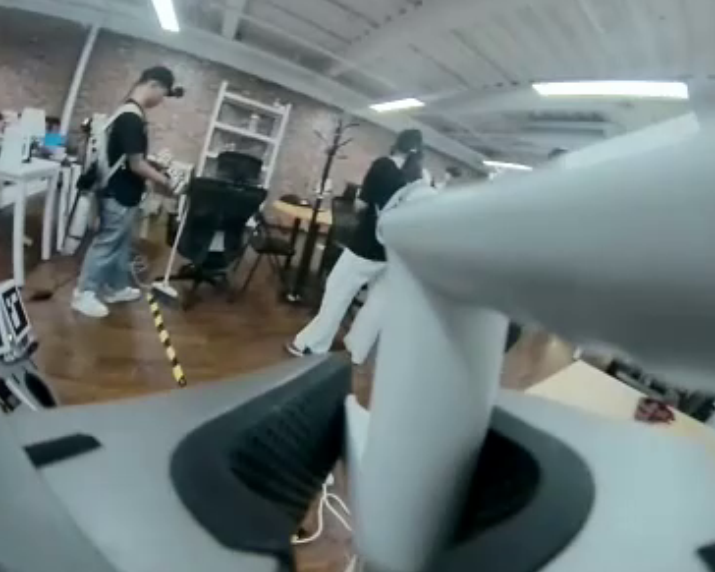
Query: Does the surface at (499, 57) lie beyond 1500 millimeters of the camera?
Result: yes
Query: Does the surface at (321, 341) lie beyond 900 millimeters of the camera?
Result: yes
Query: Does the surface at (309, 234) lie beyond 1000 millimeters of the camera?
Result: yes
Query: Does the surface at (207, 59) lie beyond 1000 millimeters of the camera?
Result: yes
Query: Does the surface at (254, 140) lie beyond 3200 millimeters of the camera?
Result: yes
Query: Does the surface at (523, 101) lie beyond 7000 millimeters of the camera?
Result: no
